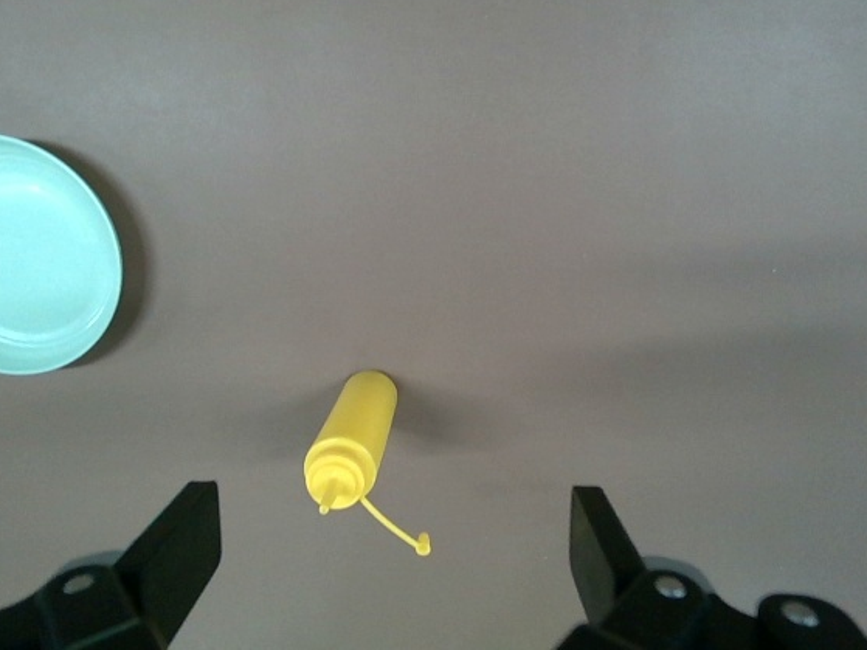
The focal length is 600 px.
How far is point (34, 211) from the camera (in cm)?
49.3
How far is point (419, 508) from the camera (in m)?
0.544
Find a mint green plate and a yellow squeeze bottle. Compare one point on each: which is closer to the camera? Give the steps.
Mint green plate: at (30, 258), depth: about 50.2 cm
Yellow squeeze bottle: at (345, 456), depth: about 37.8 cm
Depths: 37.8 < 50.2
Answer: yellow squeeze bottle
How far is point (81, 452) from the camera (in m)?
0.545
